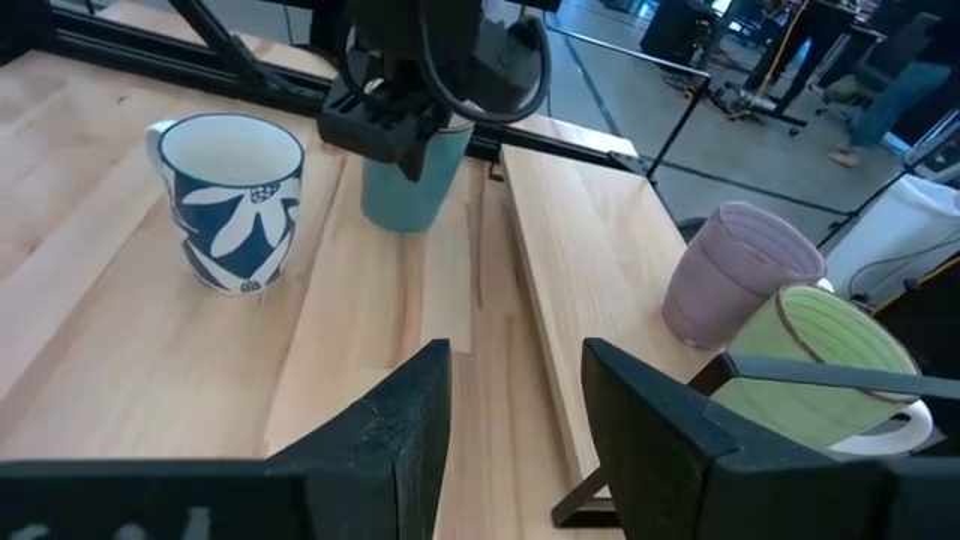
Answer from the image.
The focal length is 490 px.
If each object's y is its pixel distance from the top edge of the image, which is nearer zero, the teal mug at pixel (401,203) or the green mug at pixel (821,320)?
the teal mug
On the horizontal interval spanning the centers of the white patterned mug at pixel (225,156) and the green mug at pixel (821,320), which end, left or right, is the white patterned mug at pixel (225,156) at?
left
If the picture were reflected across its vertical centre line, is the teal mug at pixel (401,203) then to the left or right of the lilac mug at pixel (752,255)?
right
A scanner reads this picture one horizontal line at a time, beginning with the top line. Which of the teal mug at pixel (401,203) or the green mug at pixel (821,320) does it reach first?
the teal mug
